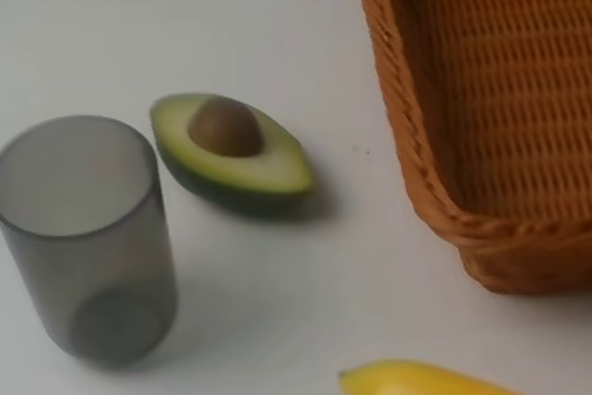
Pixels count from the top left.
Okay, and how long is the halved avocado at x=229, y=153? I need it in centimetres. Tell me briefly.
Approximately 8.9 cm.
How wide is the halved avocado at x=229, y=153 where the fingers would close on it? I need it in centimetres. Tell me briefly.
Roughly 5.1 cm.
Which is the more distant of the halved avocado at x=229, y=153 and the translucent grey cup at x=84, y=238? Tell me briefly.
Probably the halved avocado.
